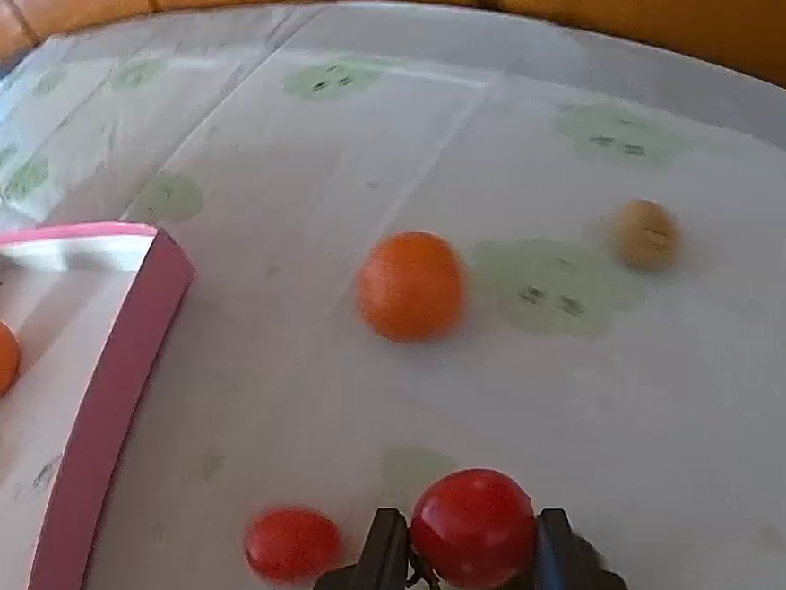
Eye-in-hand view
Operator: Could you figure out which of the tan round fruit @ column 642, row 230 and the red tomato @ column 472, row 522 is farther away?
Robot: The tan round fruit.
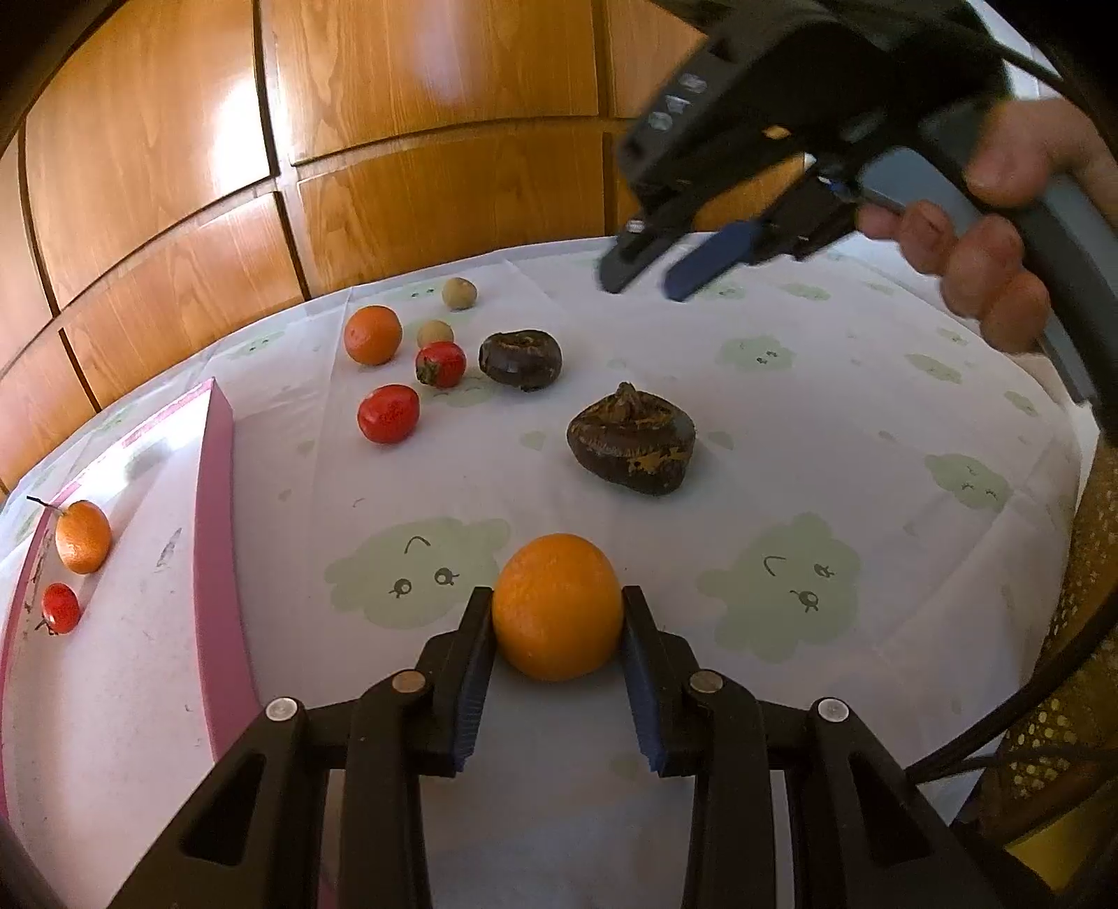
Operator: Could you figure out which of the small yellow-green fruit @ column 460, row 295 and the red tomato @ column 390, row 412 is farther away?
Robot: The small yellow-green fruit.
